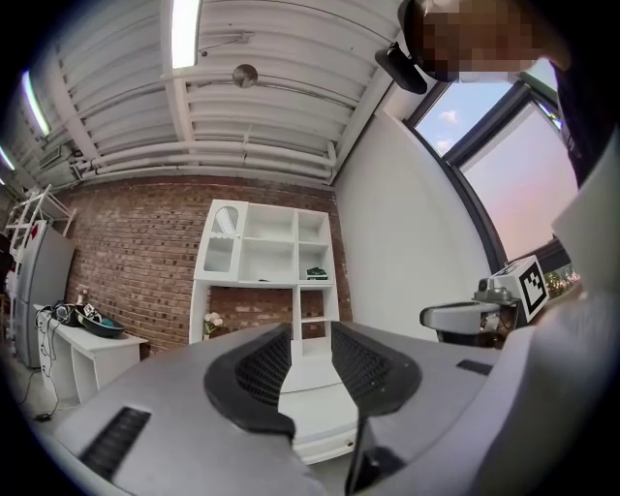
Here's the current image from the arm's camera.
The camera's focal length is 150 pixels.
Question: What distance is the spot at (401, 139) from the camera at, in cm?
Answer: The spot at (401, 139) sits about 96.2 cm away.

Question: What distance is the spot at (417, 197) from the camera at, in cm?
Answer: The spot at (417, 197) sits about 87.7 cm away.

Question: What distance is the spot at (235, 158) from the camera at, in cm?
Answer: The spot at (235, 158) sits about 135.7 cm away.

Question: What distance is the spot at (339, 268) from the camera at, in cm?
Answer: The spot at (339, 268) sits about 157.9 cm away.

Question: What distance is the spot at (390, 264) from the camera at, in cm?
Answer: The spot at (390, 264) sits about 106.9 cm away.

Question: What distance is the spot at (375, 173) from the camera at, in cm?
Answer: The spot at (375, 173) sits about 127.5 cm away.

